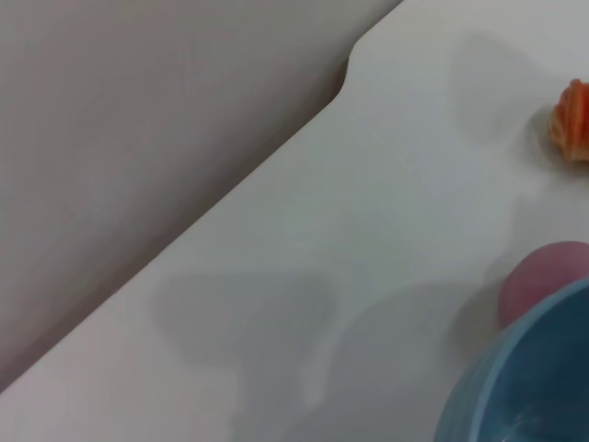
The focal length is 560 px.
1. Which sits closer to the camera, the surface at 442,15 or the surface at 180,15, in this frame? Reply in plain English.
Pretty sure it's the surface at 180,15.
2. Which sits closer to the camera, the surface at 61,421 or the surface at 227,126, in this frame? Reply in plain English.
Pretty sure it's the surface at 61,421.
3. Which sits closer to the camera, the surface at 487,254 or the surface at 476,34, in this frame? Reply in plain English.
Pretty sure it's the surface at 487,254.
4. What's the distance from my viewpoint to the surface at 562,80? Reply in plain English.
The depth is 39.6 cm.
